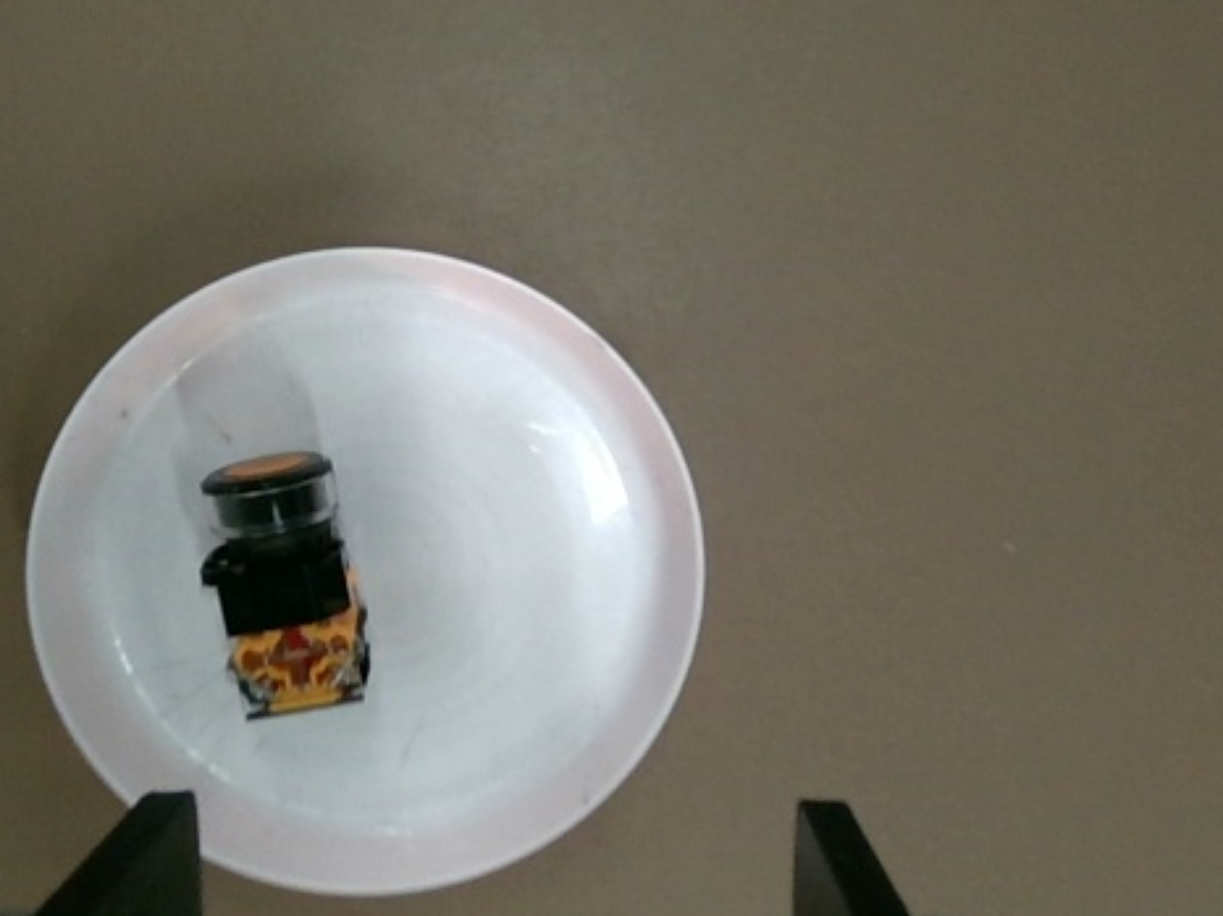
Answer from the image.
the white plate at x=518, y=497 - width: 18 cm.
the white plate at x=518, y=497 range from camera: 29 cm.
